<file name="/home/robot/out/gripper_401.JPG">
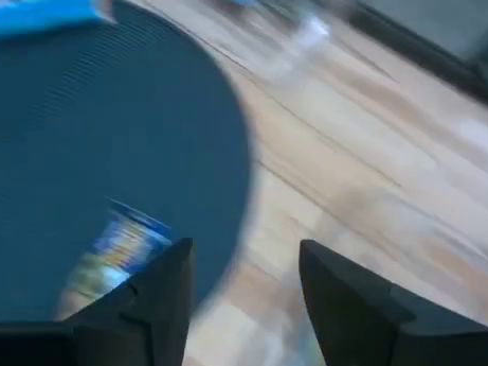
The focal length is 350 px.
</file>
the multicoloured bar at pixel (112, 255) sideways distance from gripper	Left: 3.2in.
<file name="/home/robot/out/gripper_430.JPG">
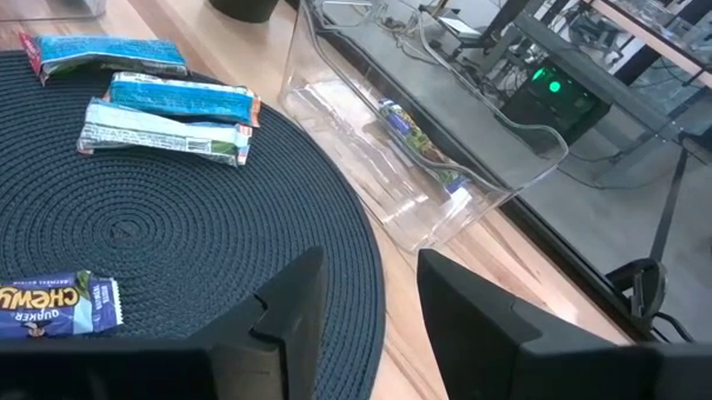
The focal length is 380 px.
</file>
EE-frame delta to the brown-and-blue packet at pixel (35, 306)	Left: 6.2in, down: 2.3in, forward: 2.3in.
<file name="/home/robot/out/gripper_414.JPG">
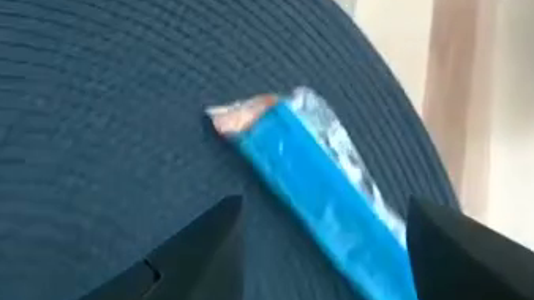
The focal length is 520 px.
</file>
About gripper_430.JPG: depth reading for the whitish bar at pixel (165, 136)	11.2in.
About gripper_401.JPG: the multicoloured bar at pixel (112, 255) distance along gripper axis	4.5in.
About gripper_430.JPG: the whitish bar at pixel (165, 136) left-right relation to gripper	Left.
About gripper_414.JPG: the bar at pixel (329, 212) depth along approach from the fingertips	2.5in.
